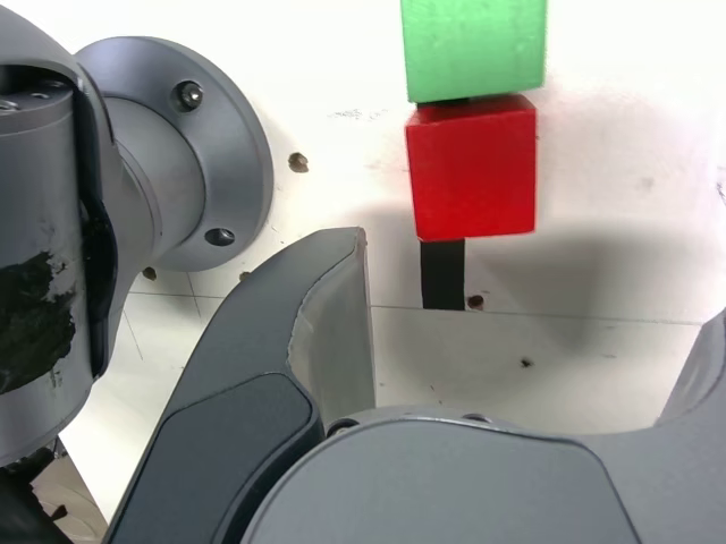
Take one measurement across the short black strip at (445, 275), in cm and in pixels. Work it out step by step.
True span ≈ 1.9 cm
Edge pixels: (421, 275), (463, 275)
Span in the image = 463 − 421 = 42 px
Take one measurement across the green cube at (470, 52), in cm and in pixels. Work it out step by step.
True span ≈ 3.9 cm
Edge pixels: (404, 52), (546, 52)
Span in the image = 546 − 404 = 142 px
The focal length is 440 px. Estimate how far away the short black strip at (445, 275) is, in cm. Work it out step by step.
Depth = focal length × true span ÷ span in the image = 440 × 1.9 ÷ 42 = 19.9 cm
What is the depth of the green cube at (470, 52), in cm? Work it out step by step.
Depth = focal length × true span ÷ span in the image = 440 × 3.9 ÷ 142 = 12.1 cm
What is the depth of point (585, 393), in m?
0.221
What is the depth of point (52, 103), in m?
0.107
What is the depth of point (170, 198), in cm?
16.2
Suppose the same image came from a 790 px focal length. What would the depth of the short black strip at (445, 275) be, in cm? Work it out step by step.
Depth = focal length × true span ÷ span in the image = 790 × 1.9 ÷ 42 = 35.7 cm
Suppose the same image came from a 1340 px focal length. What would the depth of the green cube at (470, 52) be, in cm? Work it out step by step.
Depth = focal length × true span ÷ span in the image = 1340 × 3.9 ÷ 142 = 36.8 cm
